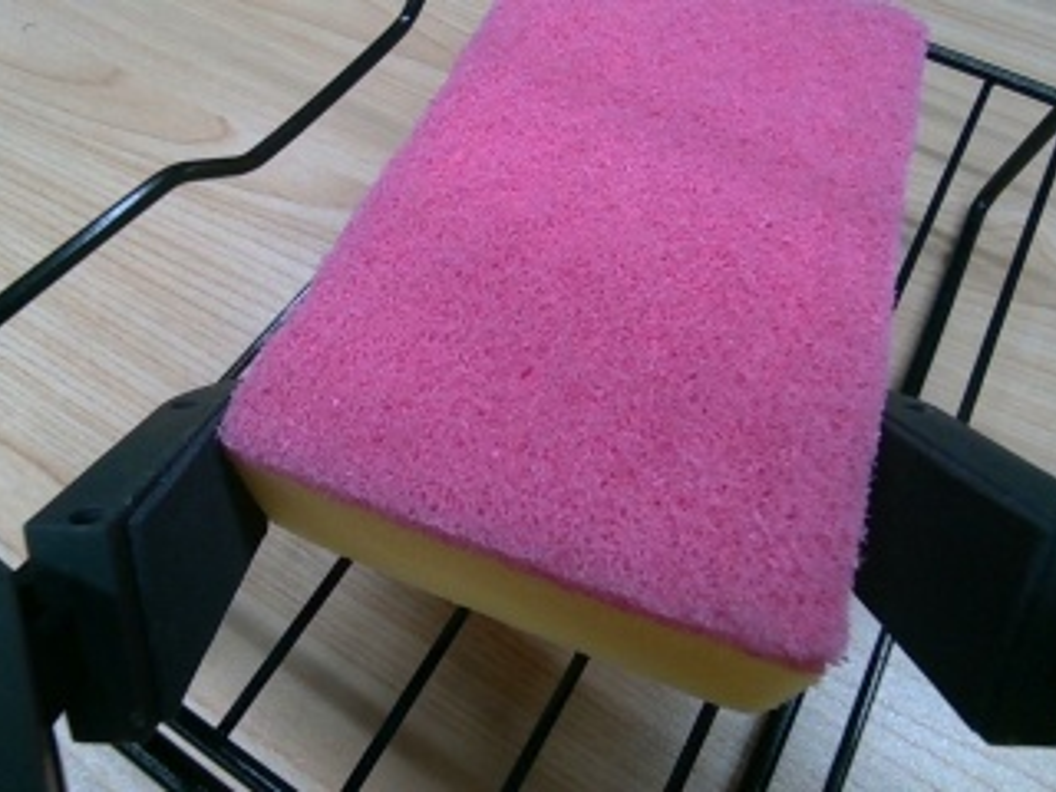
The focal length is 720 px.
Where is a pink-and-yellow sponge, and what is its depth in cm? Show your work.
Pixel: (605, 311)
Edge pixels: (313, 278), (887, 367)
Size in pixels = √((887 − 313)² + (367 − 278)²) = 581 px
Real size ≈ 6.6 cm
Distance from the camera = focal length × real size ÷ size in pixels = 720 × 6.6 ÷ 581 = 8.2 cm
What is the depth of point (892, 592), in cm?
8.1
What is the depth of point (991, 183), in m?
0.18
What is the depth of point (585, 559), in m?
0.07
